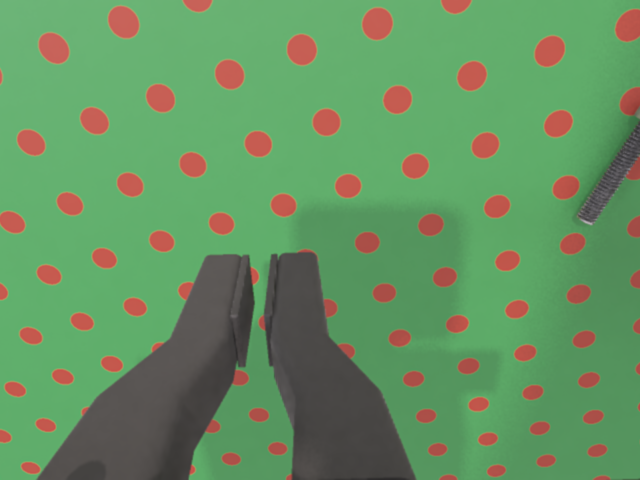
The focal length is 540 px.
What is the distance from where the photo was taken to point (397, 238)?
17.8cm

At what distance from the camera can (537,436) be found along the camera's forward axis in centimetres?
22.4

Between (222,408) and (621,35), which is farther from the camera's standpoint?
(222,408)

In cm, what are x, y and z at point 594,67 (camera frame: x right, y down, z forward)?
(7.6, -4.8, 14.9)

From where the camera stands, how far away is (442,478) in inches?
9.40

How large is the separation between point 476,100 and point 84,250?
0.438 feet

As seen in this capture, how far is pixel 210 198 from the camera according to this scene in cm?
17.2

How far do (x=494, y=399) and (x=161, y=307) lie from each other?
13.3 centimetres

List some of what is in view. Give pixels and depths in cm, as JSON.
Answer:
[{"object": "bolt", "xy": [625, 159], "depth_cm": 15.6}]

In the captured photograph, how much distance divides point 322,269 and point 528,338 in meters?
0.08

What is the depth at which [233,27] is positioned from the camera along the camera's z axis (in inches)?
5.74

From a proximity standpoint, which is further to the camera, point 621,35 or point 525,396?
point 525,396

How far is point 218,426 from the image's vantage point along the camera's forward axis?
0.22 meters

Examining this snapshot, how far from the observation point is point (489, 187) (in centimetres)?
16.8

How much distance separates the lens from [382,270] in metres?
0.18

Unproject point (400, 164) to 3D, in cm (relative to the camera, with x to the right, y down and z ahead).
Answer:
(2.5, -2.3, 16.5)

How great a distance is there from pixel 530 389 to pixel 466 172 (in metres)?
0.10
